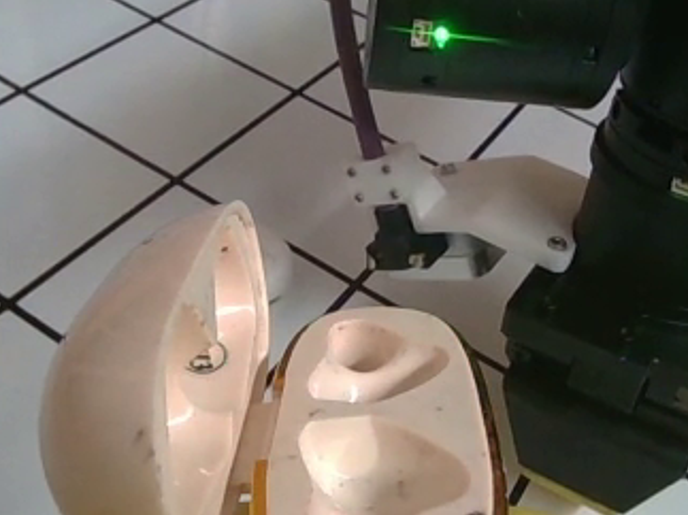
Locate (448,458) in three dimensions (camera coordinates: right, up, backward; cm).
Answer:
(1.0, -1.9, -7.8)

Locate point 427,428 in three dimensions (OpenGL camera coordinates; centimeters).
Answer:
(0.8, -1.7, -8.2)

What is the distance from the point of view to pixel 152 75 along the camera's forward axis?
44.9 cm

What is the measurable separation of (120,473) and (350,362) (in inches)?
1.62

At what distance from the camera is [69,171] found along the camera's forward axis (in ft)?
1.268

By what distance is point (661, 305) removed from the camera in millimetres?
236

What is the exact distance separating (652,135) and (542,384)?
0.282ft

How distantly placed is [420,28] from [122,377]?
0.142 m

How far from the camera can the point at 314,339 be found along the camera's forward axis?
9.8 centimetres

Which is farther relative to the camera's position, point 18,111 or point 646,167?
point 18,111

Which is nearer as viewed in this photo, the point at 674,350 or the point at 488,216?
the point at 674,350

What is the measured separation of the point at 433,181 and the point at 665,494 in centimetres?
15.2

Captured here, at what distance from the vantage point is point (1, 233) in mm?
354

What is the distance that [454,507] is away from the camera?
72mm

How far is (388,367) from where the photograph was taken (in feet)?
0.308

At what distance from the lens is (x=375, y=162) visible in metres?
0.267

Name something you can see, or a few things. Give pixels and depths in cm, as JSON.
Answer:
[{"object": "charging case", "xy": [382, 482], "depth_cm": 8.0}]

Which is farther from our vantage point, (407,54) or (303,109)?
(303,109)
